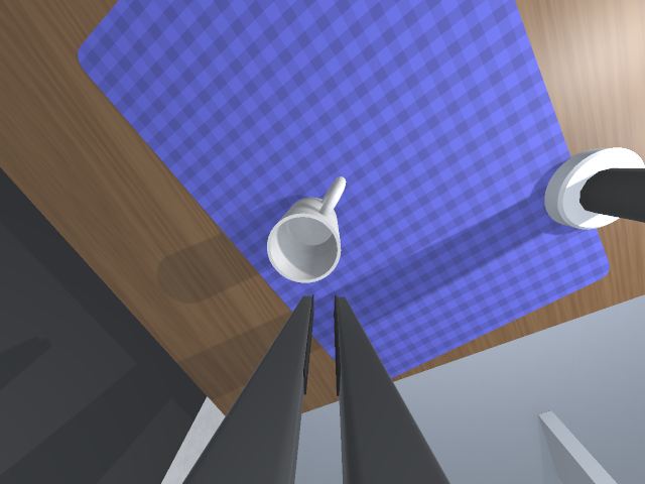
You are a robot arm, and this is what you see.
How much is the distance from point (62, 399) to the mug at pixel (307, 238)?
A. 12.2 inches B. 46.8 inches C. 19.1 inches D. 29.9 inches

C.

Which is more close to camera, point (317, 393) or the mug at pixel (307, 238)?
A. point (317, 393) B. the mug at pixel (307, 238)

B.

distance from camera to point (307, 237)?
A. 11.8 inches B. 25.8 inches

A.

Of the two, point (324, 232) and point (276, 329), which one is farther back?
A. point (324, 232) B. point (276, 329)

B.

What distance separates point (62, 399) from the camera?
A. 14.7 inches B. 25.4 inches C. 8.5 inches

A.

